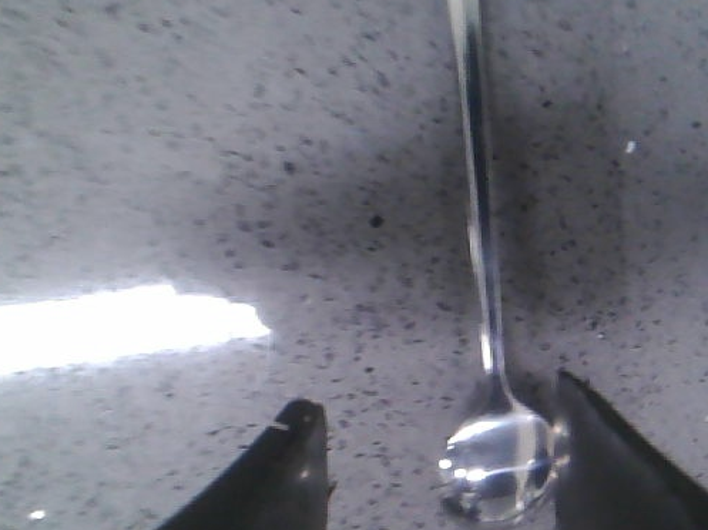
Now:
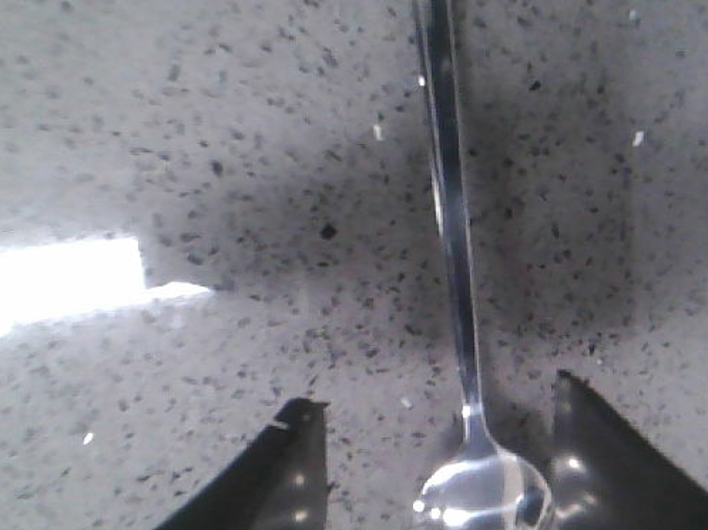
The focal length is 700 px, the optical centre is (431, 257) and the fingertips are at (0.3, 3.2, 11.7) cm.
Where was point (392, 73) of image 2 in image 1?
[432, 92]
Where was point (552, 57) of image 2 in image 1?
[560, 81]
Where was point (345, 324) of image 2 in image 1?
[388, 299]
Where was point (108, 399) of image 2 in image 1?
[189, 362]
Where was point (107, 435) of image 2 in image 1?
[186, 393]
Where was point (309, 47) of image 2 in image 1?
[367, 71]
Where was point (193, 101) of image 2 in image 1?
[273, 114]
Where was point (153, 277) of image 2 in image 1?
[232, 258]
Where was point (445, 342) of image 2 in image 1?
[470, 317]
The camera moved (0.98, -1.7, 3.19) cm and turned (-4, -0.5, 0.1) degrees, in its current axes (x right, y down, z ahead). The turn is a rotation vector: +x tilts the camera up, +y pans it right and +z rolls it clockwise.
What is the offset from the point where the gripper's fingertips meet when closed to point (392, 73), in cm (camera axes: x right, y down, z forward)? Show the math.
Match in image 1: (432, 92)
Lens distortion: small
Corrected for the turn = (432, 92) rotated by (4, 0.5, -0.1) degrees = (438, 39)
Shift in x = 438 - 392 = 46 px
Pixels from centre = 438 - 431 = 7 px
Depth = (focal length * move right - pixels from centre * move ahead) / shift = (700 * 0.98 - 7 * 3.19) / 46 = (686 - 22.33) / 46 = 663.67 / 46 = 14.4 cm
Right of the camera = (x - centre x) * depth / focal length = (392 - 431) * 14.4 / 700 = -0.8 cm
Down from the camera = (y - centre y) * depth / focal length = (73 - 257) * 14.4 / 700 = -3.8 cm
Offset = (right, down, depth) - fingertips = (-0.8, -3.8, 14.4) - (0.3, 3.2, 11.7) = (-1.1, -7.0, 2.7) cm
Between the fingers? no
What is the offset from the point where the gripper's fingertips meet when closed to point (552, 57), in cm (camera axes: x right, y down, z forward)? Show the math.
Match in image 1: (560, 81)
Lens distortion: small
Corrected for the turn = (560, 81) rotated by (4, 0.5, -0.1) degrees = (569, 27)
Shift in y = 27 - 57 = -30 px
Pixels from centre = 27 - 257 = -230 px
Depth = (focal length * move down - pixels from centre * move ahead) / shift = (700 * (-1.7) - (-230) * 3.19) / (-30) = (-1190 - (-733.7)) / (-30) = -456.3 / (-30) = 15.2 cm
Right of the camera = (x - centre x) * depth / focal length = (552 - 431) * 15.2 / 700 = 2.6 cm
Down from the camera = (y - centre y) * depth / focal length = (57 - 257) * 15.2 / 700 = -4.3 cm
Offset = (right, down, depth) - fingertips = (2.6, -4.3, 15.2) - (0.3, 3.2, 11.7) = (2.3, -7.5, 3.5) cm
Between the fingers? no
